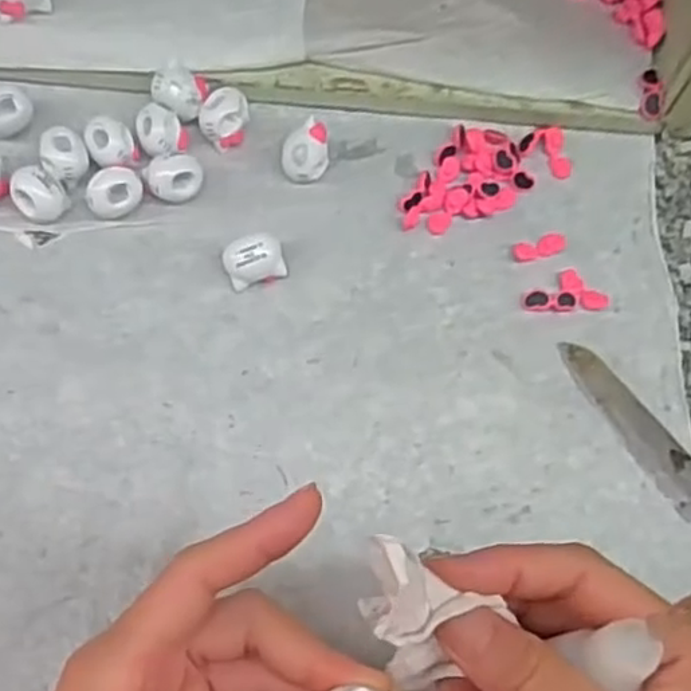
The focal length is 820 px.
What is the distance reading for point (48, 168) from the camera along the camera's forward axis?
0.378 metres

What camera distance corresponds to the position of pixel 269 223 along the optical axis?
394 millimetres

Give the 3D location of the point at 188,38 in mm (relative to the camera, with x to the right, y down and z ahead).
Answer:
(-78, -144, 412)

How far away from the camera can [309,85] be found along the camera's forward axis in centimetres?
41.8

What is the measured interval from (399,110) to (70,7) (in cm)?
16.8

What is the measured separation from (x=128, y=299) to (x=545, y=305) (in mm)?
190

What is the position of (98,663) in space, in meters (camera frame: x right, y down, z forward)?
(-0.067, 0.086, 0.204)

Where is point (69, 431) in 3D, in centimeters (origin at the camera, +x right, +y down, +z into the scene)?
(-12.2, 3.9, 34.4)

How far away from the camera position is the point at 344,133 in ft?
1.381

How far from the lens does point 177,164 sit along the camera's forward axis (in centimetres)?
38.4

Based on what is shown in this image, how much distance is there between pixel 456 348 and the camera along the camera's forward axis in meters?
0.379

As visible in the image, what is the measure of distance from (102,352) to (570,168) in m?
0.241

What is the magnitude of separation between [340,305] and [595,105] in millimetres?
159

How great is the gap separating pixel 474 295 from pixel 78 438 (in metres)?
0.190

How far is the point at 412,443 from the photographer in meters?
0.359

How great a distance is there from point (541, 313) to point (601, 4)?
0.163 meters

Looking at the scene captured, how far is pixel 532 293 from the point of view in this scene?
0.391m

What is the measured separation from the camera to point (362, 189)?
0.405 metres
